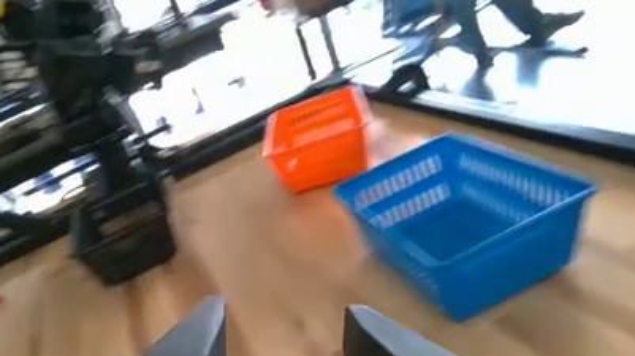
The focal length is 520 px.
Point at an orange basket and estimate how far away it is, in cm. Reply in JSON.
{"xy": [320, 152], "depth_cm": 53.2}
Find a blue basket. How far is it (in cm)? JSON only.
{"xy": [467, 211], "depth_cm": 40.9}
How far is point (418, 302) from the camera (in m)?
0.35
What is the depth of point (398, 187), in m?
0.42
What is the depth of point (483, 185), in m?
0.39
